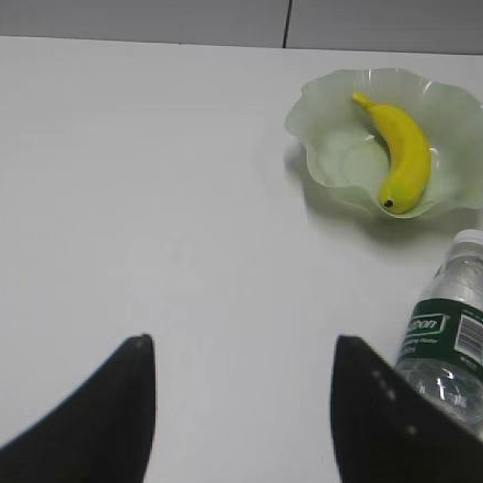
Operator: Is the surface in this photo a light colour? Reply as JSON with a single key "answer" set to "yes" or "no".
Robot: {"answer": "yes"}
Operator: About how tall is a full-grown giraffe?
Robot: About 4.5 to 5.5 metres
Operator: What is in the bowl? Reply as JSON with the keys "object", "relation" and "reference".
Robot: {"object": "banana", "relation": "in", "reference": "bowl"}
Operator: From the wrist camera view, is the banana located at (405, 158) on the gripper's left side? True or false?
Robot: False.
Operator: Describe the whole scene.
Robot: A pale, wavy-edged bowl holding a yellow banana sits on a mostly empty white surface. A clear bottle with a green label lies near the right edge, partly cut off. Two dark gripper fingers reach in from the bottom of the view.
